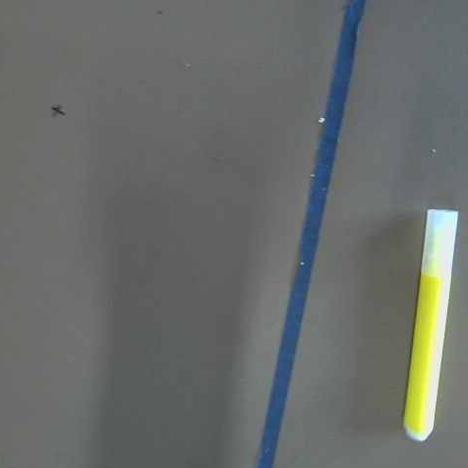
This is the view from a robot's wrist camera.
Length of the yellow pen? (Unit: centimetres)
~13 cm
